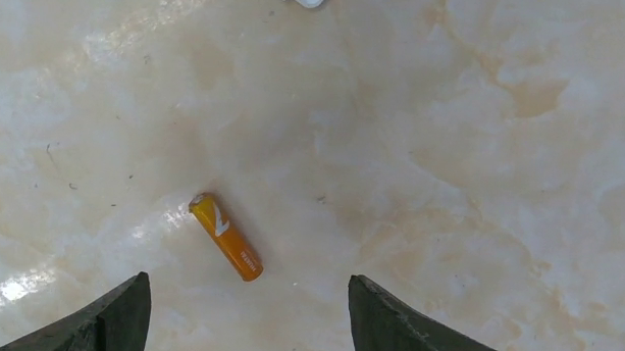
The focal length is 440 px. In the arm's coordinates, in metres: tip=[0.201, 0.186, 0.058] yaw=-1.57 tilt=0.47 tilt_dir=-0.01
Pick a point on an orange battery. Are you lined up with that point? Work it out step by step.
Orange battery: at (204, 206)
Going straight down, the gripper lands at: (249, 229)
Offset right in the picture ≈ -0.019 m
Offset up in the picture ≈ 0.013 m
Picture right, in the arm's axes = (cos(yaw), sin(yaw)) = (cos(-1.57), sin(-1.57)) = (0.001, -1.000)
Picture up, in the arm's axes = (-sin(yaw), cos(yaw)) = (1.000, 0.001)
Move = offset right × picture right + offset up × picture up = -0.019 × (0.001, -1.000) + 0.013 × (1.000, 0.001) = (0.013, 0.019) m
Goal = tip + move = (0.201, 0.186) + (0.013, 0.019) = (0.214, 0.205) m
Distance to move = √(0.013² + 0.019²) = 0.023 m
Lined up (within 0.02 m)? 0.023 ≥ 0.02, so no
